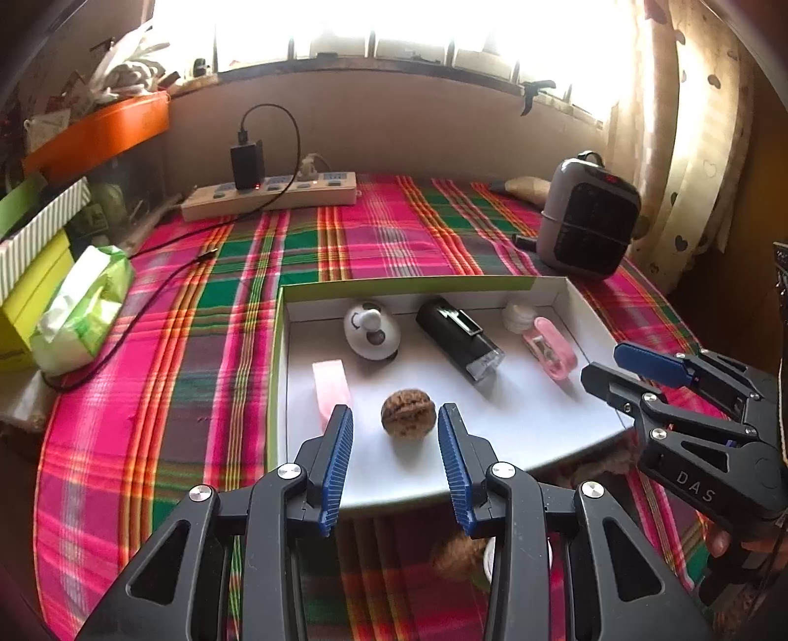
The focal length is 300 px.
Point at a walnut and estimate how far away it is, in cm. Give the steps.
Position in the image: (409, 410)
Endpoints: (408, 389), (408, 438)
Span in the image = 438 - 389 = 49 px
Real span ≈ 2.6 cm
Distance = focal length · real span / span in the image = 300 · 2.6 / 49 = 15.9 cm
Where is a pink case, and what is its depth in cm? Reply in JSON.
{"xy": [545, 341], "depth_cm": 20.3}
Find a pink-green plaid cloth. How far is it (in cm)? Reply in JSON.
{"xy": [173, 414], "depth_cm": 15.9}
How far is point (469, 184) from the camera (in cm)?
50.4
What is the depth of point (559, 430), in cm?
17.7
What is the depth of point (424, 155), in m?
0.487
